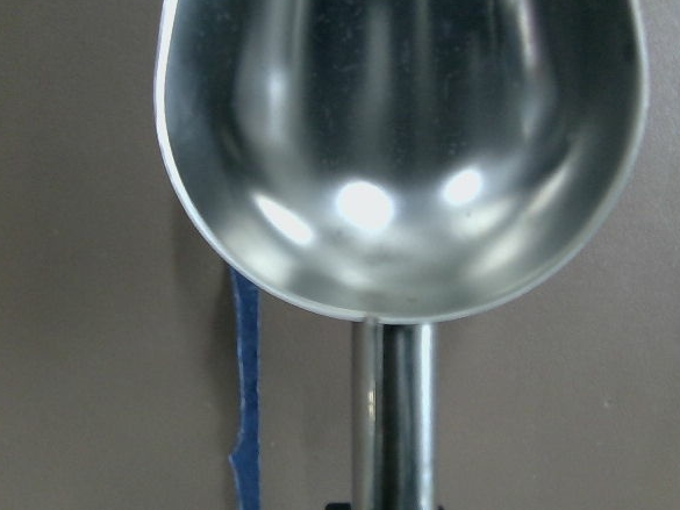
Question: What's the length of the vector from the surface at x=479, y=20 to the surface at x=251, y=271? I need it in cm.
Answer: Looks like 8.0 cm.

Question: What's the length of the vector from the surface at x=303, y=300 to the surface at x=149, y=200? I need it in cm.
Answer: Looks like 7.9 cm.

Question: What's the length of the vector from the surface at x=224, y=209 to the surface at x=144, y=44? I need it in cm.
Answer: Looks like 7.5 cm.

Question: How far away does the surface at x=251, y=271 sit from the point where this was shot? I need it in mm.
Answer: About 112 mm.

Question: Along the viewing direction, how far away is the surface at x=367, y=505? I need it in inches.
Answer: Close to 4.2 in.

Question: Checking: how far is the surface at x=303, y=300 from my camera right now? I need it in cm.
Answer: Estimated at 10.9 cm.

